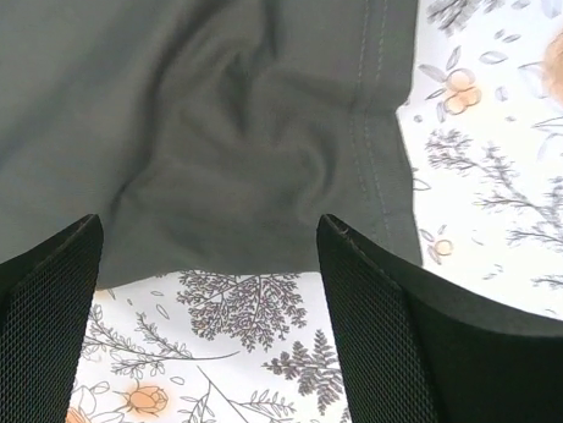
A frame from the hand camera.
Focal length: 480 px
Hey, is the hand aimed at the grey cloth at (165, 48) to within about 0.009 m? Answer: no
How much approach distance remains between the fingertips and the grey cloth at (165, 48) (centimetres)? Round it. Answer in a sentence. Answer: The fingertips would come level with the grey cloth at (165, 48) after a forward move of 8 cm.
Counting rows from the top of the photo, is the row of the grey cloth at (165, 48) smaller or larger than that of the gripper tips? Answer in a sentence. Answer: The row number is smaller for the grey cloth at (165, 48).
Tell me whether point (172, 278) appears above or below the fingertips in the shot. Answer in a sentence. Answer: Point (172, 278) appears below the fingertips in the shot.
